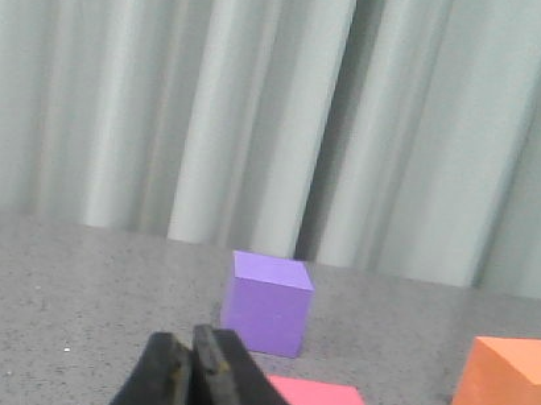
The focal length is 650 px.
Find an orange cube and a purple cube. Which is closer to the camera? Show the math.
Orange cube: pixel (524, 397), depth ≈ 40.9 cm
Purple cube: pixel (269, 289), depth ≈ 48.7 cm
Compare the depths: 40.9 < 48.7
Closer: orange cube
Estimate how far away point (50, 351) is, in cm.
44.8
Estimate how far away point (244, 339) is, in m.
0.50
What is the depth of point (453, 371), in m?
0.53
